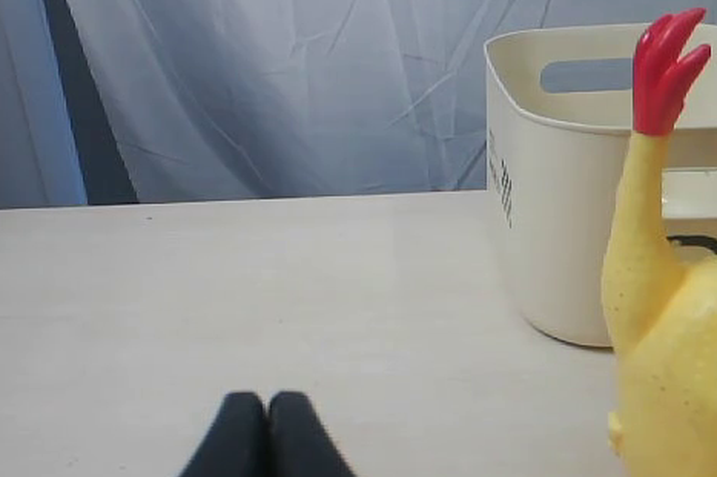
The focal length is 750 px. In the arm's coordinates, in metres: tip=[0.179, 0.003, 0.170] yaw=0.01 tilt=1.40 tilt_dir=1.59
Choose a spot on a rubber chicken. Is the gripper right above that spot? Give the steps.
Rubber chicken: at (680, 319)
Going straight down, the gripper lands: below the picture
Gap right in the picture ≈ 0.153 m
Gap up in the picture ≈ 0.147 m
Picture right, in the arm's axes = (cos(yaw), sin(yaw)) = (cos(0.01), sin(0.01)) = (1.000, 0.010)
Picture up, in the arm's axes = (-sin(yaw), cos(yaw)) = (-0.010, 1.000)
Move = gap right × picture right + gap up × picture up = 0.153 × (1.000, 0.010) + 0.147 × (-0.010, 1.000) = (0.152, 0.149) m
Goal = tip + move = (0.179, 0.003) + (0.152, 0.149) = (0.331, 0.152) m
Length of the move = √(0.152² + 0.149²) = 0.213 m
Lined up (within 0.02 m)? 0.213 ≥ 0.02, so no
